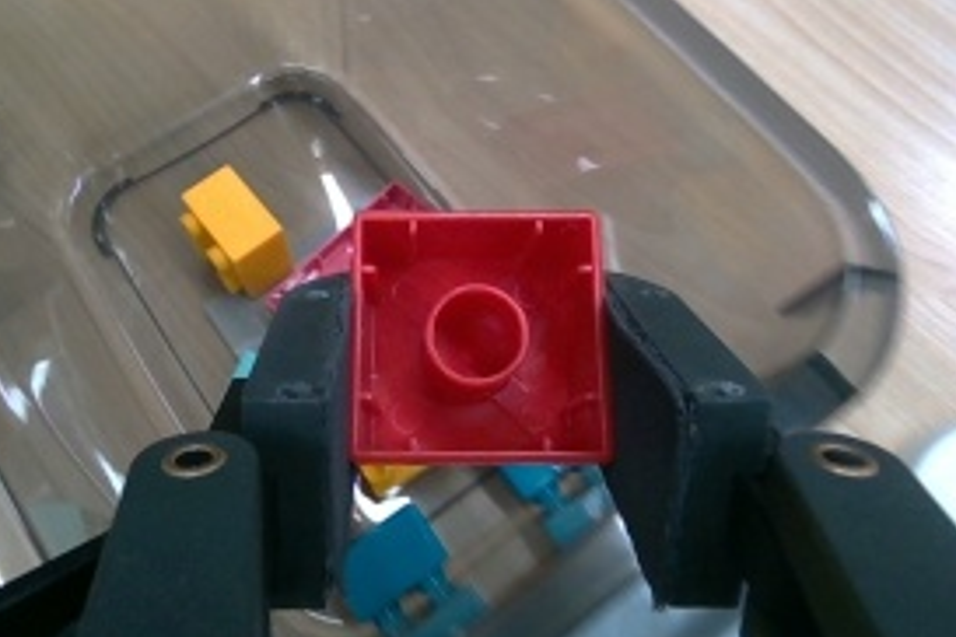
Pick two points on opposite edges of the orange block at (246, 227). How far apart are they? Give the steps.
True size ≈ 2.5 cm
Edges: (205, 255), (269, 212)
Size in pixels = √((269 - 205)² + (255 - 212)²) = 77 px
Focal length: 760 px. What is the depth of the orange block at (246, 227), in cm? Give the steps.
Distance = focal length × true size / size in pixels = 760 × 2.5 / 77 = 24.7 cm
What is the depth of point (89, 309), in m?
0.270
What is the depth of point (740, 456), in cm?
7.3
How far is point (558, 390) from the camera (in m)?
0.098
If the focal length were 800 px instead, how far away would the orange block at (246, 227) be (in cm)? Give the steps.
Distance = focal length × true size / size in pixels = 800 × 2.5 / 77 = 26.0 cm
